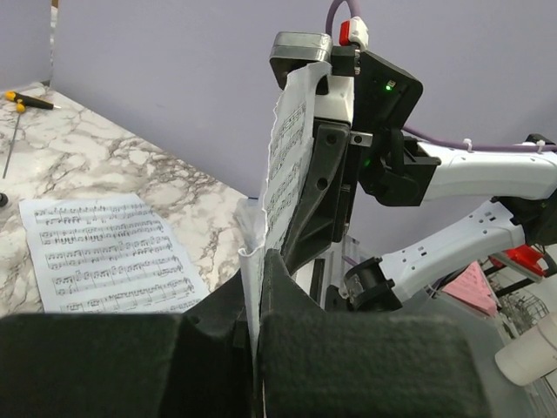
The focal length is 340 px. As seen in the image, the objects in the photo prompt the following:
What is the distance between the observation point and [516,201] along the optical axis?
45.8 centimetres

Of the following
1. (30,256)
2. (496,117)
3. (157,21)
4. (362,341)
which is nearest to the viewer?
(362,341)

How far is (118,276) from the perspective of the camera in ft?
1.584

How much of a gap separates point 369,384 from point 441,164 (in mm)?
384

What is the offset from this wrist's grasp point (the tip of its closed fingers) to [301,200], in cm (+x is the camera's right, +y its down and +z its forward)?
(2.1, -2.8, 9.9)

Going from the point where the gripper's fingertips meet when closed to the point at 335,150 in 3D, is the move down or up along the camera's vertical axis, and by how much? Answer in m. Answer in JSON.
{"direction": "up", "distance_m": 0.065}

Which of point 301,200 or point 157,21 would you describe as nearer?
point 301,200

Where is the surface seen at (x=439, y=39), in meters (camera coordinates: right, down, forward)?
(0.276, -0.304, 0.592)

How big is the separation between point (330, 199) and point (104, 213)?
43.7 centimetres

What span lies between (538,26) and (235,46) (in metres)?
0.531

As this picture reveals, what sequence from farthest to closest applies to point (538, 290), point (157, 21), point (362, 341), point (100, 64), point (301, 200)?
point (538, 290) > point (100, 64) > point (157, 21) > point (301, 200) > point (362, 341)

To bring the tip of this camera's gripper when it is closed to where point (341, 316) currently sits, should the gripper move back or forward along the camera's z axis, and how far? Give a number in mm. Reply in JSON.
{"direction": "back", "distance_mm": 115}

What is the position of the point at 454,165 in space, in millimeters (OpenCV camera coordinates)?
(191, -53, 374)

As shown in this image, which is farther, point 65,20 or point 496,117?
point 65,20

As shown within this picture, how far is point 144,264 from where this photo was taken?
0.518 metres

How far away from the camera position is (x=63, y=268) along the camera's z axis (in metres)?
0.452

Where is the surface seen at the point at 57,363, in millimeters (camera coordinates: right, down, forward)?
(-20, 14, 31)

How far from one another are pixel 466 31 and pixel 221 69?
459 mm

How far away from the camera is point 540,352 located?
0.674 metres

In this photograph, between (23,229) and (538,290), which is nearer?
(23,229)

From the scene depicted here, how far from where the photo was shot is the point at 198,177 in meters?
0.766

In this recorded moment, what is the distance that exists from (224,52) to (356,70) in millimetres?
527

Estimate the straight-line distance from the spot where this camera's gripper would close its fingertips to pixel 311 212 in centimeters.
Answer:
10.2

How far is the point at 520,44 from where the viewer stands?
1.884 feet

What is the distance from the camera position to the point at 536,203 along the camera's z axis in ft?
1.431

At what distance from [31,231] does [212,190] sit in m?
0.353

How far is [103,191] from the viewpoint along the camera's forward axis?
1.946 ft
